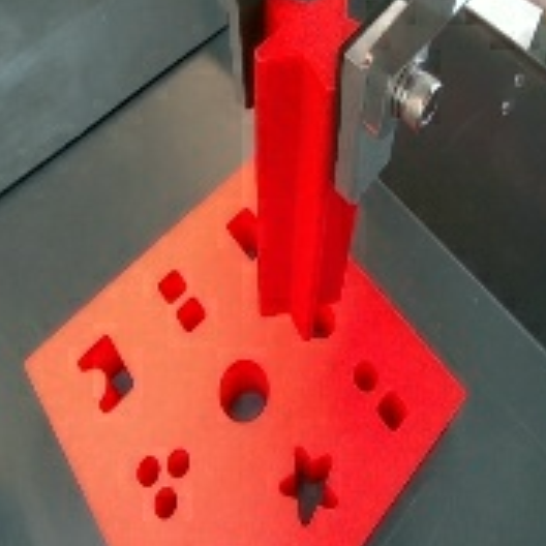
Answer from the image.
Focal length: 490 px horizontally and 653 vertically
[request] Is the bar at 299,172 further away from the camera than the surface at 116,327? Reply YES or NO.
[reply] NO.
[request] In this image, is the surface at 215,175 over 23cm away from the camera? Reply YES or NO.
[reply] YES.
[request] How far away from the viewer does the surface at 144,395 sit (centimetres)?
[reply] 35.2cm.
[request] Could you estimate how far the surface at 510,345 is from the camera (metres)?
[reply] 0.413m.
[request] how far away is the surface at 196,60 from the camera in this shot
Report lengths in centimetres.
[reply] 55.6cm.
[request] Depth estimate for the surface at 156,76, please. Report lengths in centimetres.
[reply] 54.7cm.
